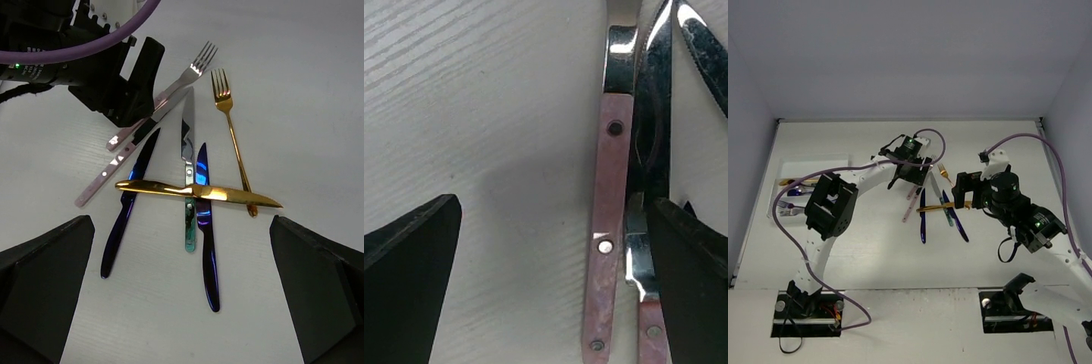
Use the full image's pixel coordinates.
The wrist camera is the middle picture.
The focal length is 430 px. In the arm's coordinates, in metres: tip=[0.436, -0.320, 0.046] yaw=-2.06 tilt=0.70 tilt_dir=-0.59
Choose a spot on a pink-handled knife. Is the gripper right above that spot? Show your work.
Pink-handled knife: pixel (656, 84)
Going straight down, the gripper lands at: (551, 193)
Gap right in the image ~ 0.038 m
Gap up in the image ~ 0.042 m
Image right, in the arm's axes = (cos(yaw), sin(yaw)) = (cos(-2.06), sin(-2.06)) = (-0.470, -0.883)
Image up, in the arm's axes = (-sin(yaw), cos(yaw)) = (0.883, -0.470)
Move = gap right * image right + gap up * image up = 0.038 * (-0.470, -0.883) + 0.042 * (0.883, -0.470) = (0.019, -0.053) m
Goal = tip + move = (0.436, -0.320) + (0.019, -0.053) = (0.455, -0.373) m
Distance to move = sqrt(0.019**2 + (-0.053)**2) = 0.056 m
Lined up (within 0.02 m)? 0.056 >= 0.02, so no
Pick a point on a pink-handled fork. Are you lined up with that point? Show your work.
Pink-handled fork: pixel (610, 216)
Going straight down, the gripper lands at: (551, 193)
Gap right in the image ~ 0.023 m
Gap up in the image ~ -0.008 m
Image right, in the arm's axes = (cos(yaw), sin(yaw)) = (cos(-2.06), sin(-2.06)) = (-0.470, -0.883)
Image up, in the arm's axes = (-sin(yaw), cos(yaw)) = (0.883, -0.470)
Move = gap right * image right + gap up * image up = 0.023 * (-0.470, -0.883) + (-0.008) * (0.883, -0.470) = (-0.018, -0.017) m
Goal = tip + move = (0.436, -0.320) + (-0.018, -0.017) = (0.418, -0.337) m
Distance to move = sqrt((-0.018)**2 + (-0.017)**2) = 0.025 m
Lined up (within 0.02 m)? 0.025 >= 0.02, so no
